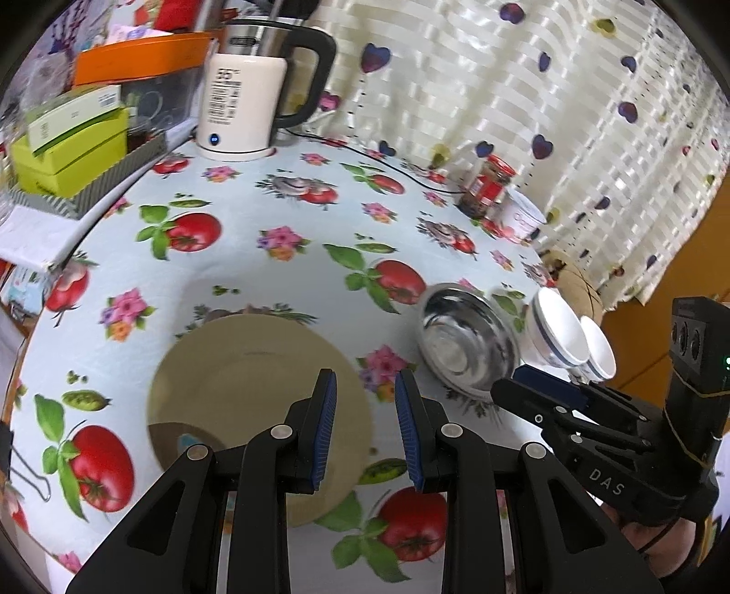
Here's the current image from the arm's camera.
I need to know which is nearer the camera, the spot at 204,223 or the spot at 404,125.
spot at 204,223
What's the distance between the spot at 241,123 and the spot at 411,304 in cm?
35.7
Report the depth value at the spot at 419,528. In cm, please.
16.6
The spot at 525,380 and the spot at 241,123: how much farther off is the second one in cm?
15.4
Compute the depth of the spot at 411,304 in camera coordinates. In cm, please.
30.8
What is the depth value of the spot at 212,306 in cm?
22.1
